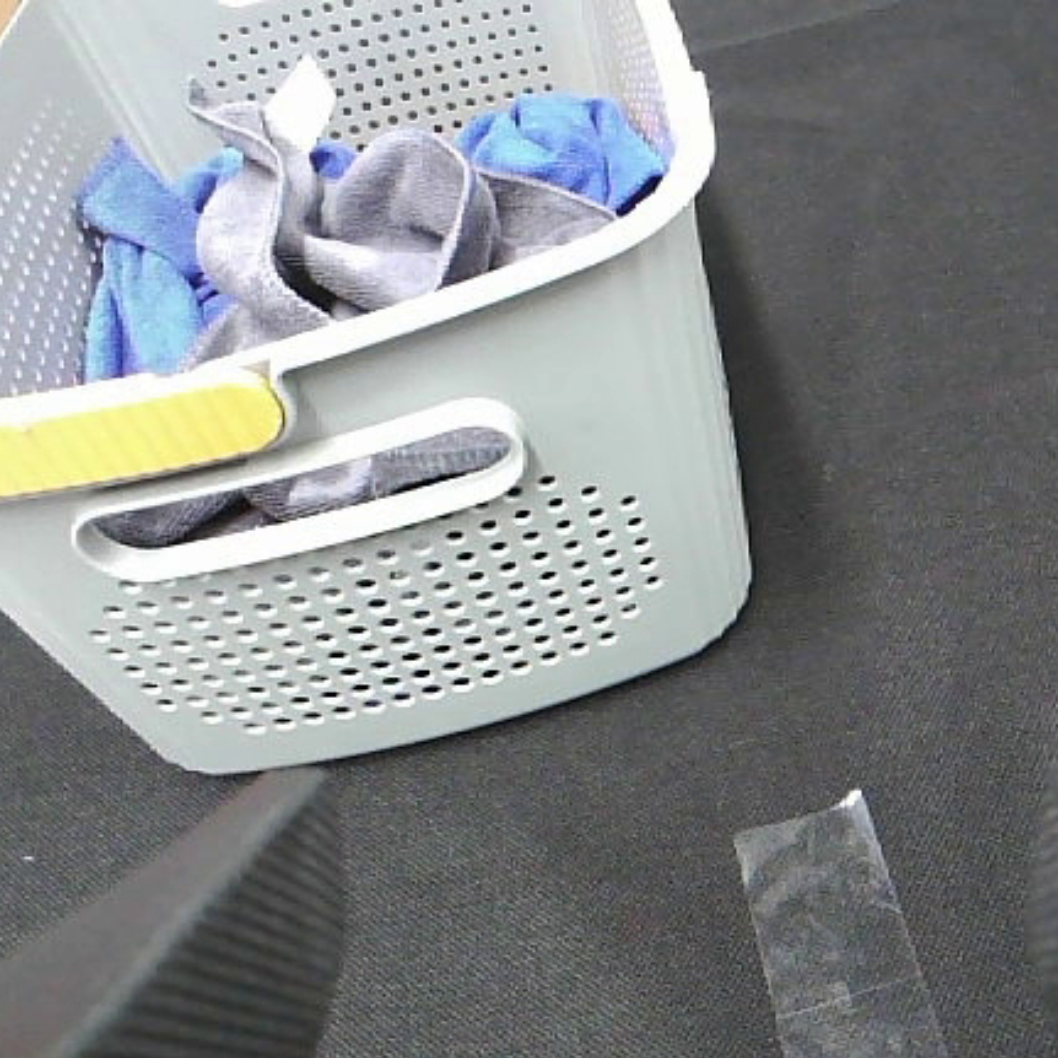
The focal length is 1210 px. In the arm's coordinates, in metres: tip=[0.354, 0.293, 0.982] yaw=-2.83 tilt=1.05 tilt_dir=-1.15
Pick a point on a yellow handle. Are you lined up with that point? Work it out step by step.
Yellow handle: pixel (101, 443)
Going straight down, the gripper lands: below the picture
Error right in the picture ~ -0.153 m
Error up in the picture ~ 0.148 m
Picture right, in the arm's axes = (cos(yaw), sin(yaw)) = (cos(-2.83), sin(-2.83)) = (-0.952, -0.307)
Picture up, in the arm's axes = (-sin(yaw), cos(yaw)) = (0.307, -0.952)
Move = error right * picture right + error up * picture up = -0.153 * (-0.952, -0.307) + 0.148 * (0.307, -0.952) = (0.191, -0.094) m
Target = tip + move = (0.354, 0.293) + (0.191, -0.094) = (0.545, 0.199) m
Length of the move = sqrt(0.191**2 + (-0.094)**2) = 0.213 m
Lined up (within 0.02 m)? 0.213 >= 0.02, so no
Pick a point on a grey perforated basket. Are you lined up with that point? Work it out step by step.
Grey perforated basket: pixel (519, 592)
Going straight down, the gripper lands: below the picture
Error right in the picture ~ -0.080 m
Error up in the picture ~ 0.171 m
Picture right, in the arm's axes = (cos(yaw), sin(yaw)) = (cos(-2.83), sin(-2.83)) = (-0.952, -0.307)
Picture up, in the arm's axes = (-sin(yaw), cos(yaw)) = (0.307, -0.952)
Move = error right * picture right + error up * picture up = -0.080 * (-0.952, -0.307) + 0.171 * (0.307, -0.952) = (0.129, -0.138) m
Target = tip + move = (0.354, 0.293) + (0.129, -0.138) = (0.483, 0.155) m
Length of the move = sqrt(0.129**2 + (-0.138)**2) = 0.189 m
Lined up (within 0.02 m)? 0.189 >= 0.02, so no
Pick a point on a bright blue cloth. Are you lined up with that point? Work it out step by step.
Bright blue cloth: pixel (556, 141)
Going straight down, the gripper lands: below the picture
Error right in the picture ~ -0.082 m
Error up in the picture ~ 0.400 m
Picture right, in the arm's axes = (cos(yaw), sin(yaw)) = (cos(-2.83), sin(-2.83)) = (-0.952, -0.307)
Picture up, in the arm's axes = (-sin(yaw), cos(yaw)) = (0.307, -0.952)
Move = error right * picture right + error up * picture up = -0.082 * (-0.952, -0.307) + 0.400 * (0.307, -0.952) = (0.201, -0.356) m
Target = tip + move = (0.354, 0.293) + (0.201, -0.356) = (0.555, -0.063) m
Length of the move = sqrt(0.201**2 + (-0.356)**2) = 0.409 m
Lined up (within 0.02 m)? 0.409 >= 0.02, so no
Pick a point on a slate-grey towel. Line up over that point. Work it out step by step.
Slate-grey towel: pixel (369, 212)
Going straight down, the gripper lands: below the picture
Error right in the picture ~ -0.153 m
Error up in the picture ~ 0.354 m
Picture right, in the arm's axes = (cos(yaw), sin(yaw)) = (cos(-2.83), sin(-2.83)) = (-0.952, -0.307)
Picture up, in the arm's axes = (-sin(yaw), cos(yaw)) = (0.307, -0.952)
Move = error right * picture right + error up * picture up = -0.153 * (-0.952, -0.307) + 0.354 * (0.307, -0.952) = (0.254, -0.290) m
Target = tip + move = (0.354, 0.293) + (0.254, -0.290) = (0.608, 0.003) m
Length of the move = sqrt(0.254**2 + (-0.290)**2) = 0.386 m
Lined up already (within 0.02 m)? 0.386 >= 0.02, so no
